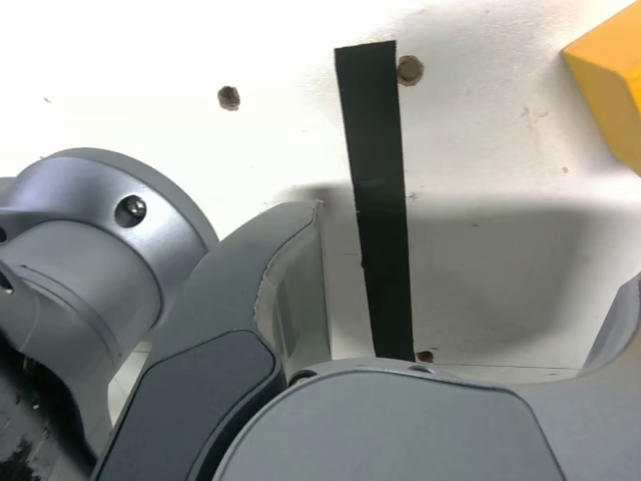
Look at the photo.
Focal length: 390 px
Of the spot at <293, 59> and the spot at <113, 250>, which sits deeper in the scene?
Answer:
the spot at <113, 250>
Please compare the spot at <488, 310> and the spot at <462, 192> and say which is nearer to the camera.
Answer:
the spot at <462, 192>
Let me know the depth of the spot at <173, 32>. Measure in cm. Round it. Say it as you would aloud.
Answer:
thirteen centimetres
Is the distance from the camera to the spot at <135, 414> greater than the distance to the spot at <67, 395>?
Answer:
no
